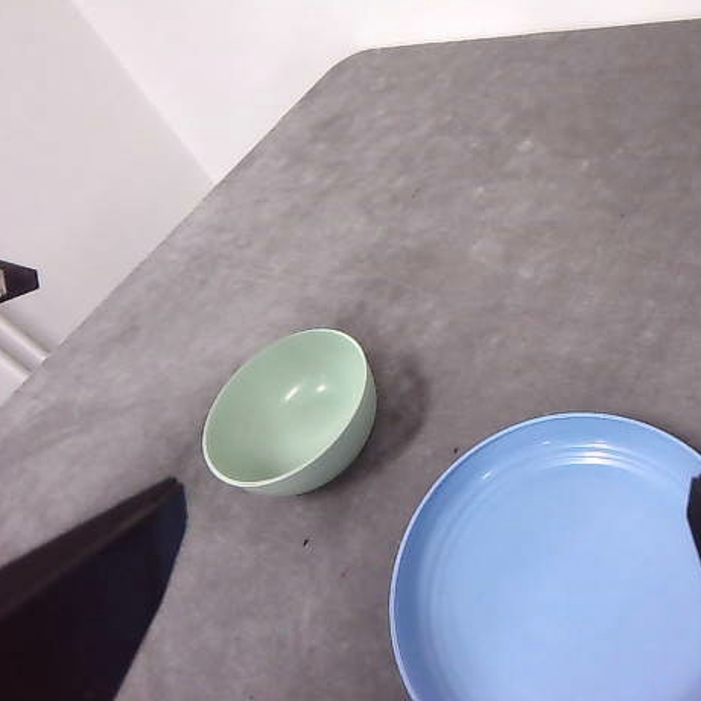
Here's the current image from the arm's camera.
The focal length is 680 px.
What is the distance between the camera and the plate at (569, 566), in centimeters? Roughly is fine. Answer: 39 centimetres.
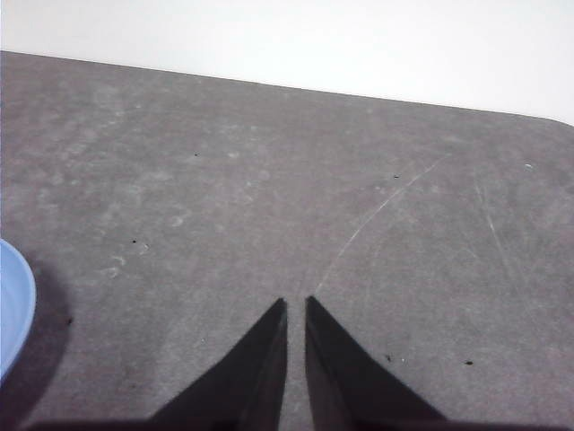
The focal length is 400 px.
What is the distance between the camera and the blue plate at (13, 313), in centimeters? Roughly is fine. Answer: 24 centimetres.
